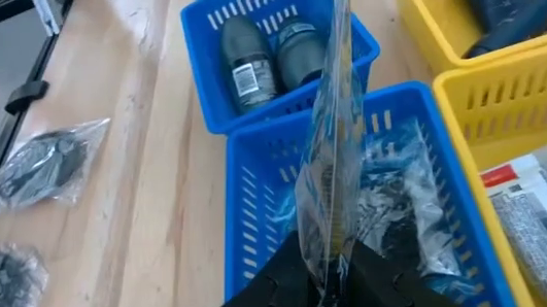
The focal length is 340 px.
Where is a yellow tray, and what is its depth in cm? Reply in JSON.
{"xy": [517, 102], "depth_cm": 18.0}
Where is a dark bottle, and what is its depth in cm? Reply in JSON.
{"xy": [245, 46], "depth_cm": 25.6}
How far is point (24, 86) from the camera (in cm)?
41.0
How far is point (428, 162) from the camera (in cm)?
16.6
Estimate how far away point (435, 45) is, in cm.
18.8
